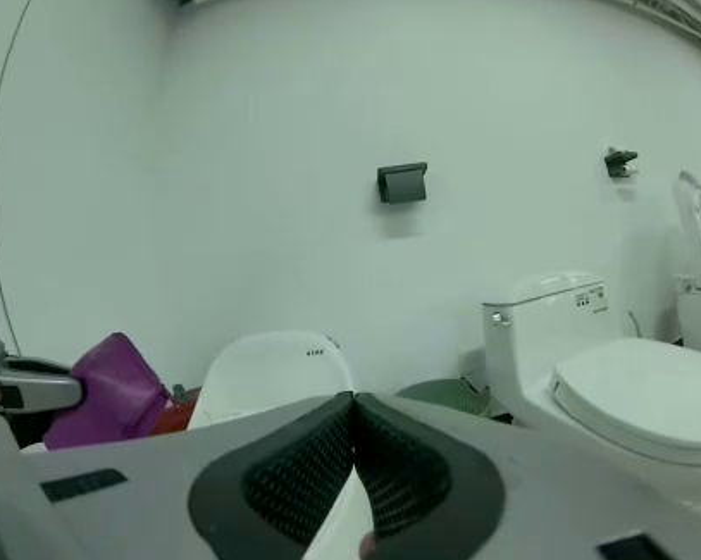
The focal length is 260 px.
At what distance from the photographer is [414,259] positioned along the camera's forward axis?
3.138 ft

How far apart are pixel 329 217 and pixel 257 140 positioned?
0.483 meters

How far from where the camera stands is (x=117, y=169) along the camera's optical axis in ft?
2.732

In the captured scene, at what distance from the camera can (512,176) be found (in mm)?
916

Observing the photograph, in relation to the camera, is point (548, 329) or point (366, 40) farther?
point (366, 40)

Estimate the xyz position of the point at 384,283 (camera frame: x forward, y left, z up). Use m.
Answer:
(0.968, -0.129, -0.014)

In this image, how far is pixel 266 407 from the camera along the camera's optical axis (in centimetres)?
63.1

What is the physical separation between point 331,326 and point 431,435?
93.4 cm

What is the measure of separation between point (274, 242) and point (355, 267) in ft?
1.107

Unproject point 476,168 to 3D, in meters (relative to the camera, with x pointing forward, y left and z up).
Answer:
(0.927, -0.508, 0.446)

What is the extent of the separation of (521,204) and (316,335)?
936 millimetres

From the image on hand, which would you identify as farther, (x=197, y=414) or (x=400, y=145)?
(x=400, y=145)

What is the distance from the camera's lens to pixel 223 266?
101.9cm

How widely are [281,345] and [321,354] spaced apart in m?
0.110

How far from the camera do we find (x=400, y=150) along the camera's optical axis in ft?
3.108

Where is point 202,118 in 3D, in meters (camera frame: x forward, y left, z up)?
(1.010, 0.714, 0.767)

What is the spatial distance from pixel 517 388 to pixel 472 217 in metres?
0.634

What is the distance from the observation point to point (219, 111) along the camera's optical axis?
3.289 ft

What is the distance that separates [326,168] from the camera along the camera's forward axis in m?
0.971

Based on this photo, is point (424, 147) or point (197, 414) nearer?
point (197, 414)

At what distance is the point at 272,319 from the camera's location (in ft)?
3.301
